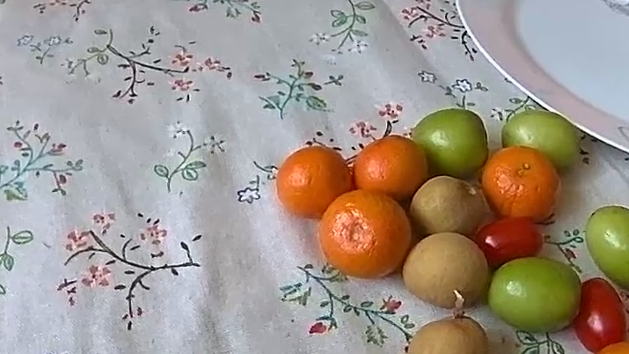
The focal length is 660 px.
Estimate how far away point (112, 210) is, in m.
0.28
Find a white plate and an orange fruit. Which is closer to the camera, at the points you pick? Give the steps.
White plate: pixel (603, 45), depth ~ 32.2 cm
Orange fruit: pixel (364, 232), depth ~ 22.9 cm
Depths: 22.9 < 32.2
Closer: orange fruit
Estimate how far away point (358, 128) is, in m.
0.30
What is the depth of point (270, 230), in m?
0.26
